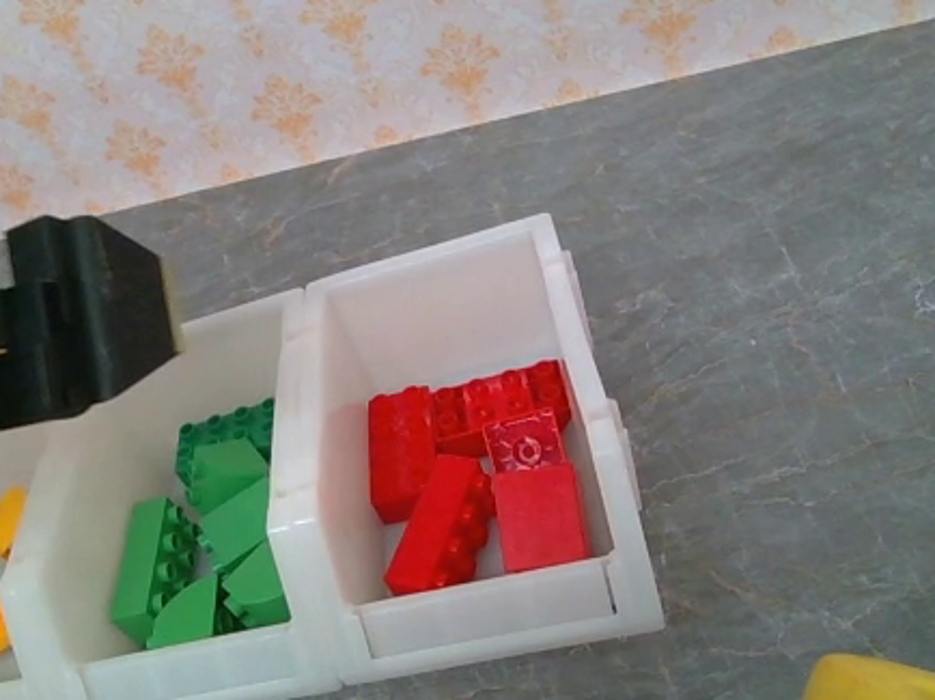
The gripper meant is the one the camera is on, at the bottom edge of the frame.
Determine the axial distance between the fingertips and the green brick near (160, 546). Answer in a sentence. Along the gripper's pointing direction, the green brick near (160, 546) lies ahead of the fingertips by 9.7 inches.
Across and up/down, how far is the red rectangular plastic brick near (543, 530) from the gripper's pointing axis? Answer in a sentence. To line the gripper up with the red rectangular plastic brick near (543, 530) in its own frame, it should move 2.5 inches right and 4.7 inches down.
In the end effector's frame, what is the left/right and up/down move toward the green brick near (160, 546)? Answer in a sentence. The alignment correction needed for the green brick near (160, 546) in the end effector's frame is 4.0 inches left and 6.6 inches down.
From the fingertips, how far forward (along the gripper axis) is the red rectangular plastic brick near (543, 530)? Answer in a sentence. Measured along the approach axis, the fingertips are short of the red rectangular plastic brick near (543, 530) by 7.6 inches.
